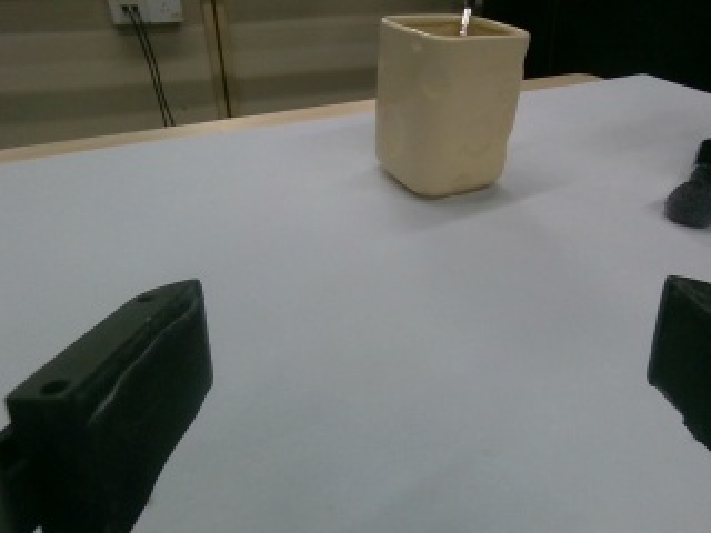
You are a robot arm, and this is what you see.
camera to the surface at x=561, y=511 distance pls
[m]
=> The surface at x=561, y=511 sits about 0.16m away.
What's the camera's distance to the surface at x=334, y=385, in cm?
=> I'd say 21cm.
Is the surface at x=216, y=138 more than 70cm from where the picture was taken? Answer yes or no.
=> No
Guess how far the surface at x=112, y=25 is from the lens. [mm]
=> It's about 1243mm away.
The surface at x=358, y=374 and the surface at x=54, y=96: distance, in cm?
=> Close to 139cm.
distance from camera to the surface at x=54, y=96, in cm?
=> Around 126cm.
